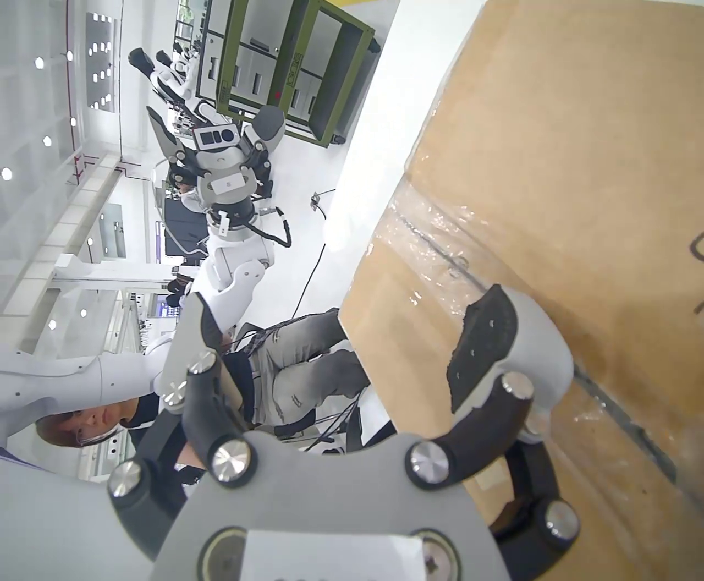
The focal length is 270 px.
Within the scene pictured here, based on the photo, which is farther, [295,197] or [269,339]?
[295,197]

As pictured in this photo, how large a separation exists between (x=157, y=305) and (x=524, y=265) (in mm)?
5820

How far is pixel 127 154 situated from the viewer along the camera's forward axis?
4.988 metres

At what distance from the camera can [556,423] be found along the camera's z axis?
0.096 m

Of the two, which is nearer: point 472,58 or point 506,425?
point 506,425

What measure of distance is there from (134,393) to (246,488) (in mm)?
573

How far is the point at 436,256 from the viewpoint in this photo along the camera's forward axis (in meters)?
0.147

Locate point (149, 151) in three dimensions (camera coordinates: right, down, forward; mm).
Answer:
(-3895, -2543, 5059)

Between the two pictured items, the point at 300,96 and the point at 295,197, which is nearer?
the point at 300,96

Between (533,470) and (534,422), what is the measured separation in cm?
1.2

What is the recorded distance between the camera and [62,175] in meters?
4.601

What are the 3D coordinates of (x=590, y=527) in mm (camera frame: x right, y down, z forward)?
(92, 93, 83)

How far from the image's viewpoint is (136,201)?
16.317 feet

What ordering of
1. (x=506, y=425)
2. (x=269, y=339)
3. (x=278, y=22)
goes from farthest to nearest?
(x=278, y=22), (x=269, y=339), (x=506, y=425)

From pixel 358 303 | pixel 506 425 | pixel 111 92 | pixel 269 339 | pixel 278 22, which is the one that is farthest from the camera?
pixel 111 92

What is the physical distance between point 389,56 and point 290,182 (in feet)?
7.552

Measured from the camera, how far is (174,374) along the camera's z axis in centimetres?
8.3

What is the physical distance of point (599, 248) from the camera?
0.278 ft

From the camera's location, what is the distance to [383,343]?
190mm

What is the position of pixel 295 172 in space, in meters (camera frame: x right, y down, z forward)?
(-0.465, -1.000, 2.460)

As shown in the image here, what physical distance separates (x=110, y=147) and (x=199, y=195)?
6.894m

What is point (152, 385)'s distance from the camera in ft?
1.587

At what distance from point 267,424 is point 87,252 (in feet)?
19.883
